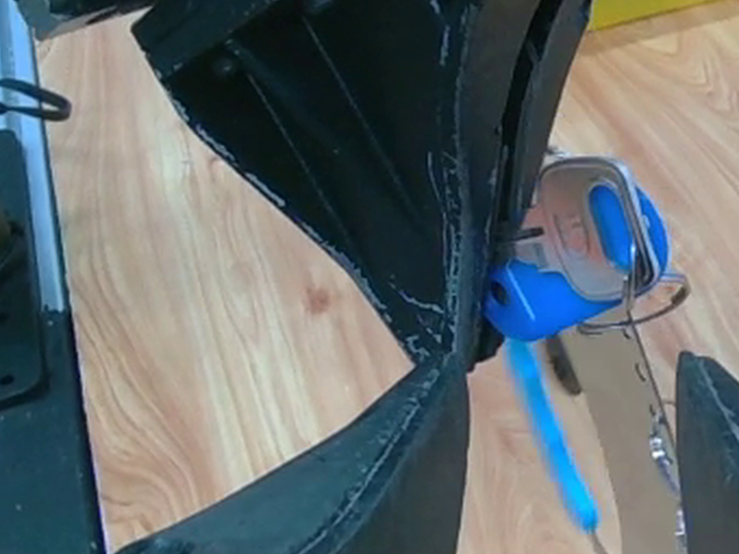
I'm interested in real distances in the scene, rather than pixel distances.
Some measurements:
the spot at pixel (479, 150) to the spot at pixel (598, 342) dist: 4.7 centimetres
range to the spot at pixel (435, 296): 17.8 centimetres
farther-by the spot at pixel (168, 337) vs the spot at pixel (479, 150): 34.2 centimetres
